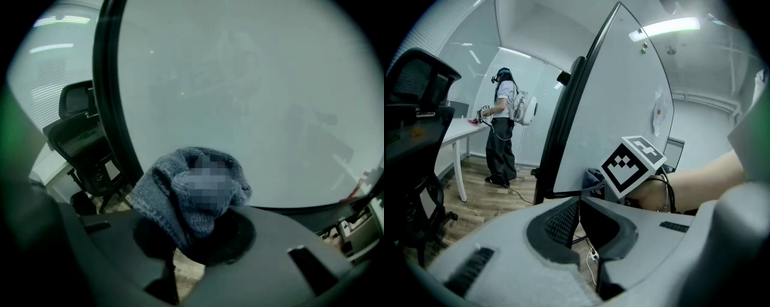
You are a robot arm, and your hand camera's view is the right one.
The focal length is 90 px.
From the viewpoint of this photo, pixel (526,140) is 180.1 cm away.
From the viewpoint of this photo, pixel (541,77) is 155.8 cm away.
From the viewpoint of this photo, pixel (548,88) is 172.9 cm away.
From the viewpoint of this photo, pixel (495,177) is 102.7 cm away.
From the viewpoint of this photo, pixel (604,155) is 27.6 cm away.
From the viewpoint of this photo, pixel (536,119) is 179.8 cm away.
